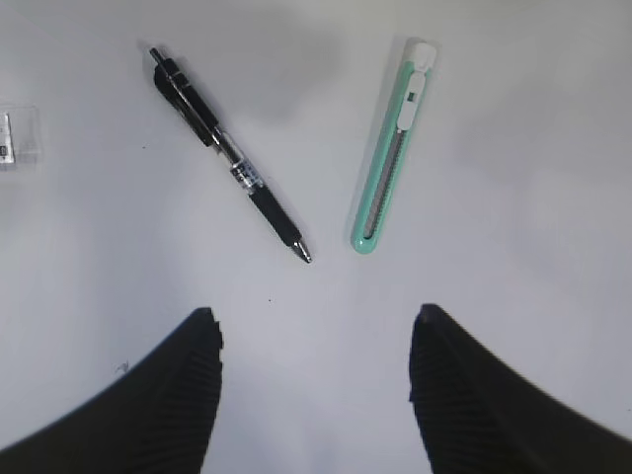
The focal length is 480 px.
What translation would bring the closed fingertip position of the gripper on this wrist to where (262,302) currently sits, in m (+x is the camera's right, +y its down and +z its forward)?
(-0.033, 0.026, 0.175)

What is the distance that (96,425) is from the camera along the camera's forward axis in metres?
0.07

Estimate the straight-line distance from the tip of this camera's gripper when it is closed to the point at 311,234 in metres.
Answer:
0.17

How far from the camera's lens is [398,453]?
1.068 ft

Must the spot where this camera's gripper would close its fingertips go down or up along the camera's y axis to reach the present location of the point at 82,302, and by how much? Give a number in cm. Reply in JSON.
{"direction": "down", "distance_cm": 2.3}

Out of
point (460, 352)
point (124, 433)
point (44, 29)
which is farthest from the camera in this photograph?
point (44, 29)

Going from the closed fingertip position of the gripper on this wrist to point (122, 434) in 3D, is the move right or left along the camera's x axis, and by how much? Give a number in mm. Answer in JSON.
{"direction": "left", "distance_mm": 26}

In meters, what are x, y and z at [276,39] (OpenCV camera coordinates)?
(-0.023, -0.101, 0.275)

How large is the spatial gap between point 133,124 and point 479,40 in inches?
8.18

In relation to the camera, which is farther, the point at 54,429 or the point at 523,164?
the point at 523,164

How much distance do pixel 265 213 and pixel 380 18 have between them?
13.2cm

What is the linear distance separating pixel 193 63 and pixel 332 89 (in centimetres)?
8.0

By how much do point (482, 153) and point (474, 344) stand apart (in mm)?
229

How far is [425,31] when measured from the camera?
11.33 inches

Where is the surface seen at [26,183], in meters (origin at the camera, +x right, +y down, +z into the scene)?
(-0.158, -0.019, 0.265)

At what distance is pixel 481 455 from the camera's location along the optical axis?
0.250 ft

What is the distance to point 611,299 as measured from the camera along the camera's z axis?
334 millimetres

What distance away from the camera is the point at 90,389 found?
287 mm

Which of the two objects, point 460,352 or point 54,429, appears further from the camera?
point 460,352

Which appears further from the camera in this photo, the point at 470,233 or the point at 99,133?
the point at 470,233

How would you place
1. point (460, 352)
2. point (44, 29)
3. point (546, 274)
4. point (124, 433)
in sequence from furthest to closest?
point (546, 274), point (44, 29), point (460, 352), point (124, 433)

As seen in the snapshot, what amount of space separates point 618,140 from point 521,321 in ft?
0.44

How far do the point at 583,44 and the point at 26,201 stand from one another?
341mm

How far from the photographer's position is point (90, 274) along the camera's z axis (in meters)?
0.28

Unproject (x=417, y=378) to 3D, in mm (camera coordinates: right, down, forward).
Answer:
(23, 37, 113)

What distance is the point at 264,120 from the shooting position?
281 mm

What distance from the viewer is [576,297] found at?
1.082ft
